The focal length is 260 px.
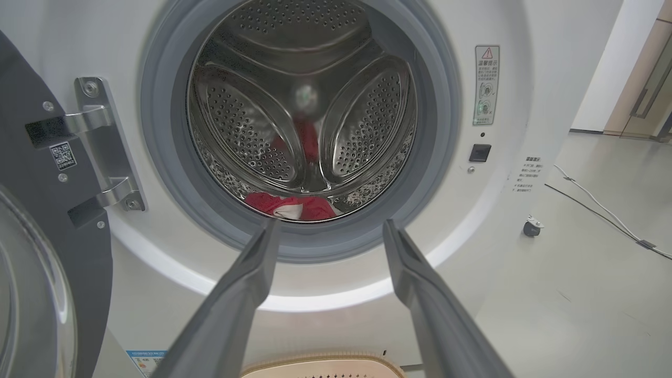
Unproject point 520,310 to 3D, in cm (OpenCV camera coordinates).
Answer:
(49.5, 28.1, 67.4)

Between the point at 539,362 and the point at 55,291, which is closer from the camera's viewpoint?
the point at 55,291

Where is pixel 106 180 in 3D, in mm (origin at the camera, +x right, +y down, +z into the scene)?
(-219, -24, 237)

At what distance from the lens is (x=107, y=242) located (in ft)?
0.776

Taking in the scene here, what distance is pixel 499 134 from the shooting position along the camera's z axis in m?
0.279

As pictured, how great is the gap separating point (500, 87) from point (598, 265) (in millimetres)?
1010

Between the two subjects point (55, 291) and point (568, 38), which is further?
point (568, 38)

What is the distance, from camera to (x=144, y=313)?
0.336 m

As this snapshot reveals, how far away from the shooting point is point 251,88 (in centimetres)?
56.4

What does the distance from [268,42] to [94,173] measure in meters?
0.401

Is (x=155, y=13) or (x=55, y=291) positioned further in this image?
(x=155, y=13)

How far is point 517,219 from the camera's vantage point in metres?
0.325

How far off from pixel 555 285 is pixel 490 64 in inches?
32.64

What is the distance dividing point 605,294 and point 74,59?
4.050ft

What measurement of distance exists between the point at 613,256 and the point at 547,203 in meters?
0.384

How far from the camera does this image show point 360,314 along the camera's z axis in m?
0.384

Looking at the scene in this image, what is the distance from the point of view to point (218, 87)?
1.853 feet

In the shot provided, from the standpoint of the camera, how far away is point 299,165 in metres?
0.649

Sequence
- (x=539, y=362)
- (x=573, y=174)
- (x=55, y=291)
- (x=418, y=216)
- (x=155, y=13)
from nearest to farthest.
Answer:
(x=55, y=291) < (x=155, y=13) < (x=418, y=216) < (x=539, y=362) < (x=573, y=174)

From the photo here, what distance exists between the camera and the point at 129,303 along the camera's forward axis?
1.064 ft

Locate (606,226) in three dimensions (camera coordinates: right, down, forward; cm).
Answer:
(120.7, 9.0, 108.6)

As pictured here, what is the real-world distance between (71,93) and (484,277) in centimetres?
52.9

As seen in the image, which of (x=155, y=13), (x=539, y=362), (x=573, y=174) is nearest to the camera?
(x=155, y=13)
